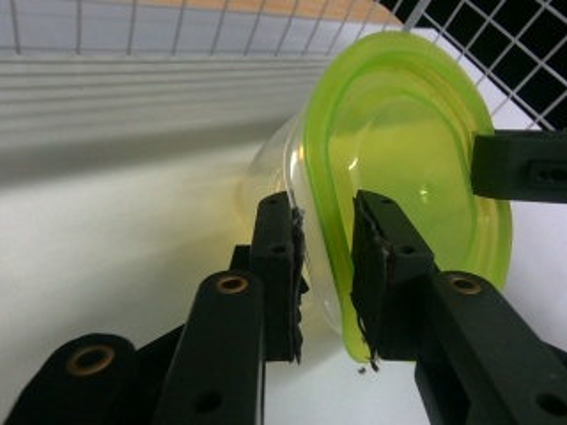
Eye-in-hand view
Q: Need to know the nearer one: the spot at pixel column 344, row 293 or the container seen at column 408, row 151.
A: the spot at pixel column 344, row 293
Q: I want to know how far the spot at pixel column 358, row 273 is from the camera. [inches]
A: 3.7 inches
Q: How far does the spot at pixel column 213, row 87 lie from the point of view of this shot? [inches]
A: 8.5 inches
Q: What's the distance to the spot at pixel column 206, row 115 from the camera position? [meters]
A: 0.200 meters
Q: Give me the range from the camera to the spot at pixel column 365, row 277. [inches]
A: 3.4 inches
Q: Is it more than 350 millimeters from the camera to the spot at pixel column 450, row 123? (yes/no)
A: no
